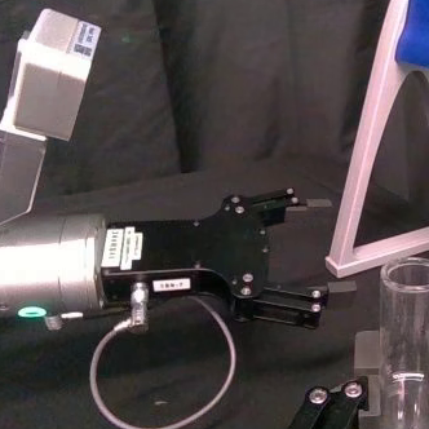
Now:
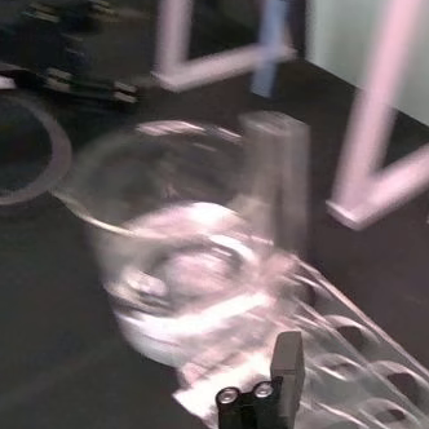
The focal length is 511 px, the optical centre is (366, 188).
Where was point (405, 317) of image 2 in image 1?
out of view
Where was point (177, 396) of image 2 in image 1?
out of view
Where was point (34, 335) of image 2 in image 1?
out of view
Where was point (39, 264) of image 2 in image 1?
out of view
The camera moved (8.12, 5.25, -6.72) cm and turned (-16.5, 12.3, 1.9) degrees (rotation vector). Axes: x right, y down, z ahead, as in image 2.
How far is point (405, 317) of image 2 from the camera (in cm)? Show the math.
Same point in image 1: out of view, so can't triangulate
Depth by eye ≈ 34.7 cm
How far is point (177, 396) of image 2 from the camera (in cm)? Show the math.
Same point in image 1: out of view, so can't triangulate
Depth by eye ≈ 29.1 cm
